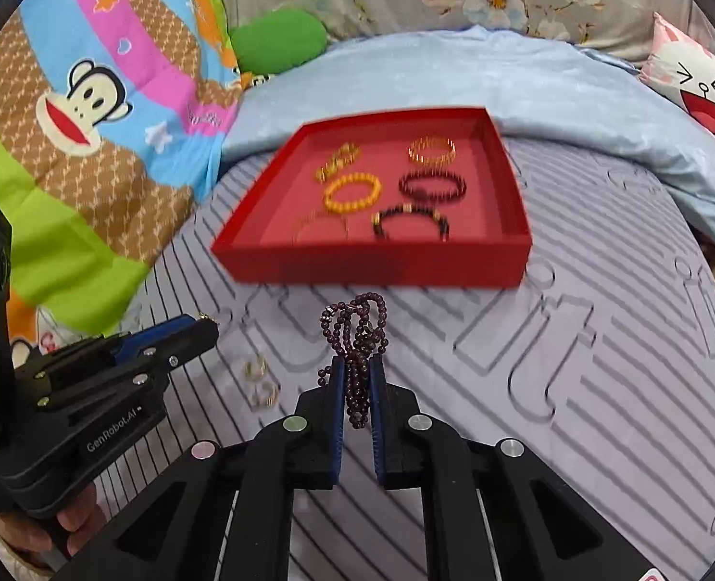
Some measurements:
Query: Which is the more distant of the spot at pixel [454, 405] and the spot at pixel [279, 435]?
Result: It's the spot at pixel [454, 405].
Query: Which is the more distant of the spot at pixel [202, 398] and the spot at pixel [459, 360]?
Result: It's the spot at pixel [202, 398].
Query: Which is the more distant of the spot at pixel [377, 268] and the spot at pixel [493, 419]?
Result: It's the spot at pixel [377, 268].
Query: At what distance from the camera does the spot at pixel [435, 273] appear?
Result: Depth: 199 mm.
